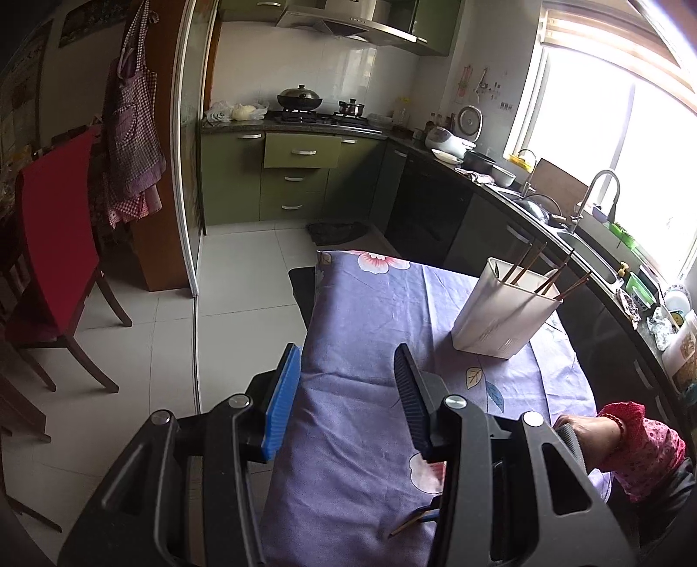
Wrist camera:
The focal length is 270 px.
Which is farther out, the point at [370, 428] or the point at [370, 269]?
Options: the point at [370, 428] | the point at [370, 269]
the point at [370, 269]
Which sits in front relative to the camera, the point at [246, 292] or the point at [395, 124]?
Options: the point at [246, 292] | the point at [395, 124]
the point at [246, 292]
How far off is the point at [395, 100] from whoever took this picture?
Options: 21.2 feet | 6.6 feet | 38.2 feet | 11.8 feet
6.6 feet
